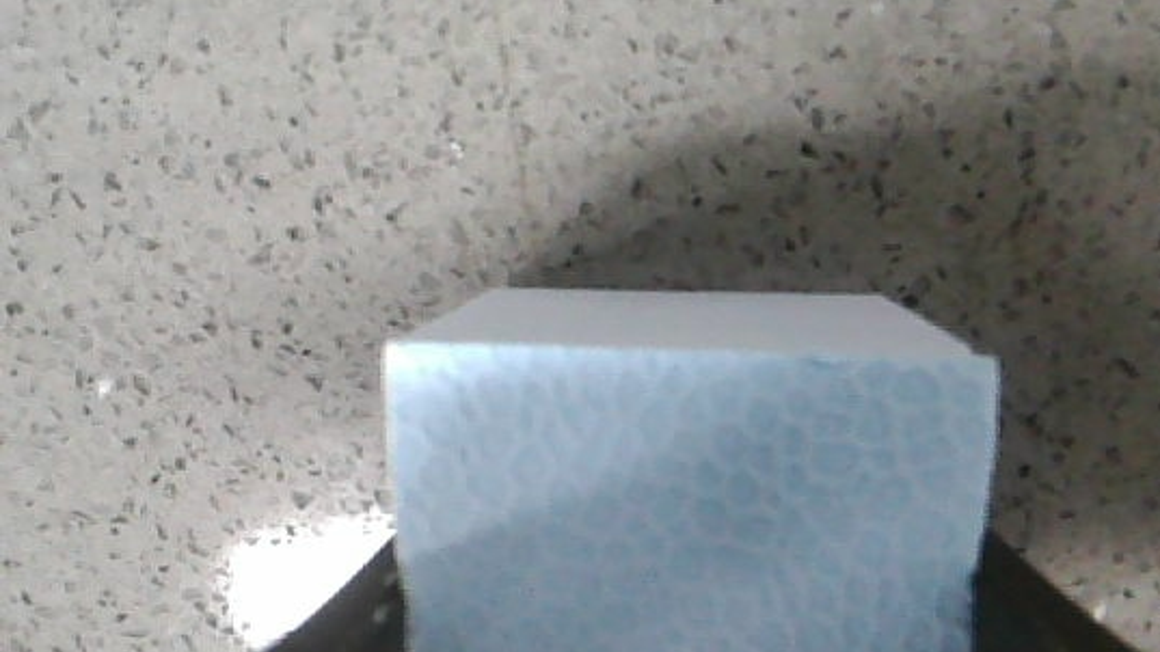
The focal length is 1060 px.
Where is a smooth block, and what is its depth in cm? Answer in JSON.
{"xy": [694, 512], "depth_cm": 10.2}
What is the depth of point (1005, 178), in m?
0.161
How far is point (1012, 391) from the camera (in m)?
0.164
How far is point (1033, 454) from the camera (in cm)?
16.5
